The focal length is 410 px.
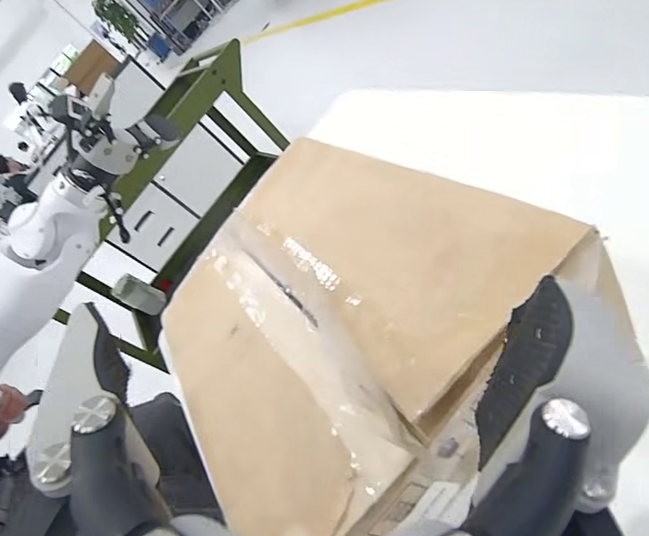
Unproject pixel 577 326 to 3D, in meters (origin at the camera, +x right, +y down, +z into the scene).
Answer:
(0.048, 0.011, 0.077)

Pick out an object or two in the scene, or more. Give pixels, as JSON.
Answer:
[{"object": "label", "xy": [428, 498]}]

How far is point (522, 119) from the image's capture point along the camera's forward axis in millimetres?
454

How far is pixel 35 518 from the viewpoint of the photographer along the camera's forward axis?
68 millimetres

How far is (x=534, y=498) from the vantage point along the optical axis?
6.1 centimetres

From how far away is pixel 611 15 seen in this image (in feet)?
4.265

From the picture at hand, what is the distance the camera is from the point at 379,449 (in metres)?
0.190

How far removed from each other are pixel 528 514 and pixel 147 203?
6.616ft

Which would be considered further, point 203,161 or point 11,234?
point 203,161

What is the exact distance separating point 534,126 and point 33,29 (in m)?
7.195

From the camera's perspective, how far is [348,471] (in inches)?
7.62

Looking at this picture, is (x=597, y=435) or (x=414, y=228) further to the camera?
(x=414, y=228)

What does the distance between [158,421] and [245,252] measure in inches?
21.56

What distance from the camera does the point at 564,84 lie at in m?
1.276

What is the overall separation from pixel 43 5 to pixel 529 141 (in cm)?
733.7

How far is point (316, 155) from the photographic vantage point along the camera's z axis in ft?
1.209

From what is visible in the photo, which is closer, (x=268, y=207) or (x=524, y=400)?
(x=524, y=400)

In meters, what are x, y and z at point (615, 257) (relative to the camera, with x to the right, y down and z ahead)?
(0.231, -0.009, 0.316)
